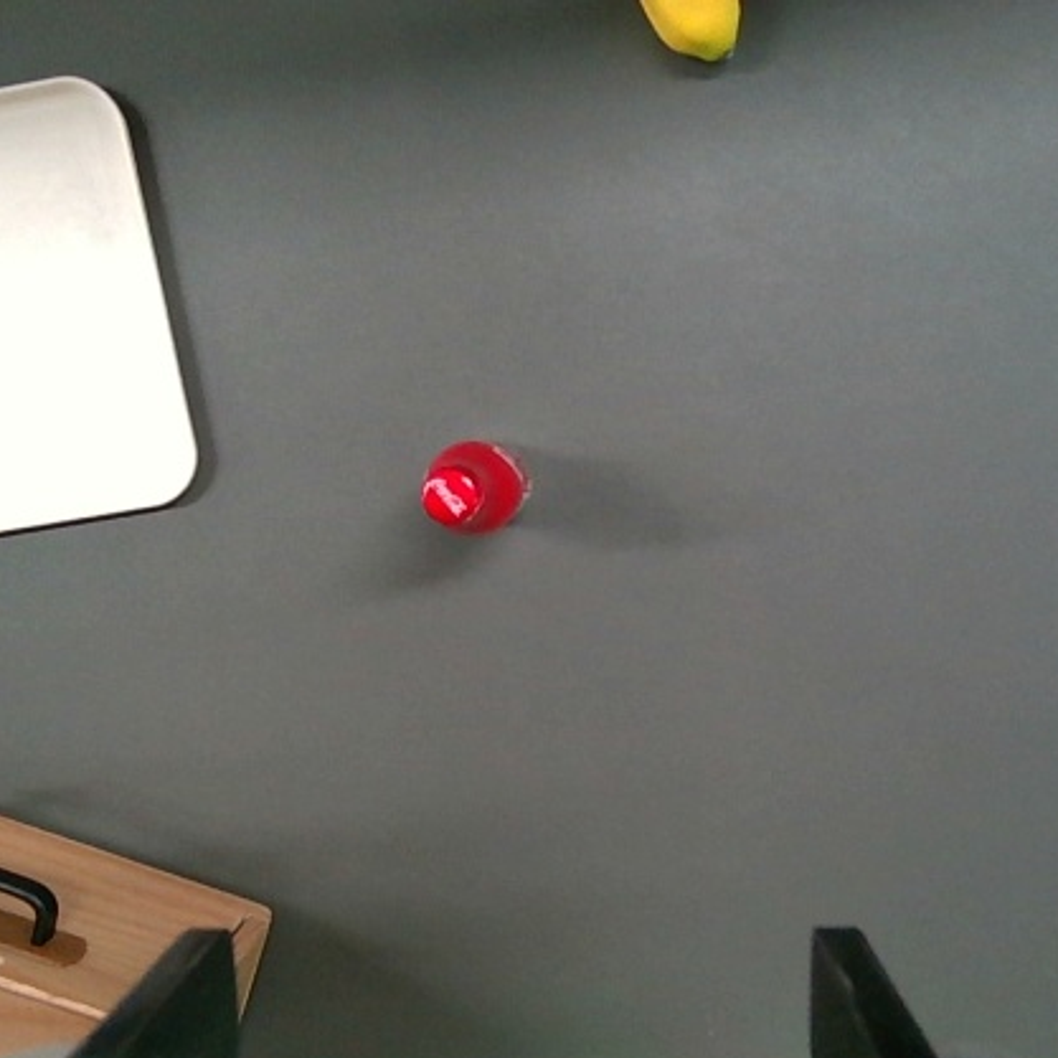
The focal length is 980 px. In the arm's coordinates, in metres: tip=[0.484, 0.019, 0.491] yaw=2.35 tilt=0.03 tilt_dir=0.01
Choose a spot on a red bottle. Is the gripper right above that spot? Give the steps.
Red bottle: pixel (475, 483)
Where the gripper would land: (580, 576)
Offset right in the image ≈ -0.053 m
Offset up in the image ≈ 0.066 m
Image right, in the arm's axes = (cos(yaw), sin(yaw)) = (cos(2.35), sin(2.35)) = (-0.703, 0.711)
Image up, in the arm's axes = (-sin(yaw), cos(yaw)) = (-0.711, -0.703)
Move = offset right · image right + offset up · image up = -0.053 · (-0.703, 0.711) + 0.066 · (-0.711, -0.703) = (-0.010, -0.084) m
Goal = tip + move = (0.484, 0.019) + (-0.010, -0.084) = (0.474, -0.065) m
Distance to move = √((-0.010)² + (-0.084)²) = 0.085 m
Lined up (within 0.02 m)? 0.085 ≥ 0.02, so no
